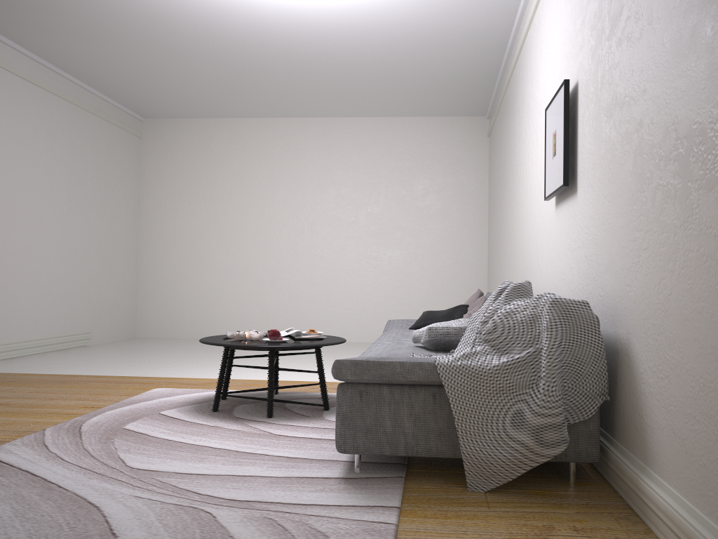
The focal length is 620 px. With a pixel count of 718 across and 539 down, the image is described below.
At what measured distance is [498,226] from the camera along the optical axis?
24.1 feet

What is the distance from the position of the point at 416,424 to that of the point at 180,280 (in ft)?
23.7

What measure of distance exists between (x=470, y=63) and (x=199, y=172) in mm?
4407

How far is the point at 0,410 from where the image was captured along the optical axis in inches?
149

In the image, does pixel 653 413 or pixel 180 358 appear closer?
pixel 653 413

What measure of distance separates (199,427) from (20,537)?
149cm

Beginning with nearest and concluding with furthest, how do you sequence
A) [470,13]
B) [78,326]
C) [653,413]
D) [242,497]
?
[653,413], [242,497], [470,13], [78,326]

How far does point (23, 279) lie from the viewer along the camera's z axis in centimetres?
656

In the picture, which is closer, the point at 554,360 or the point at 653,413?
the point at 653,413

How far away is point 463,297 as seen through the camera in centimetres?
871

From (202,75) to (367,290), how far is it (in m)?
3.54

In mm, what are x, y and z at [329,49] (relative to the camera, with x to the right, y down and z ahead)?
(-553, -2254, 6351)

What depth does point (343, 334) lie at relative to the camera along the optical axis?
883cm

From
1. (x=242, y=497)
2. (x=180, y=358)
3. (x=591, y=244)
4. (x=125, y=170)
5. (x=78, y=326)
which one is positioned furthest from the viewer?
(x=125, y=170)

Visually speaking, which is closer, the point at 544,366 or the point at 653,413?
the point at 653,413

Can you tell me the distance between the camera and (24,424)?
3436 millimetres

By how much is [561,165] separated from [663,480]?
6.07 feet

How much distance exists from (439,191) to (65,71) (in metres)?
4.89

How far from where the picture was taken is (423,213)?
8.78 m

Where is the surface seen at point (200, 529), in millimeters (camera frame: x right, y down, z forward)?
(-587, 829, 1987)

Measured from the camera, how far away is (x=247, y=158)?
9.01m

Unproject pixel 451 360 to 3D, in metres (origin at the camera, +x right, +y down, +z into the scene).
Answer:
(0.28, 0.36, 2.51)

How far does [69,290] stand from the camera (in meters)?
7.38
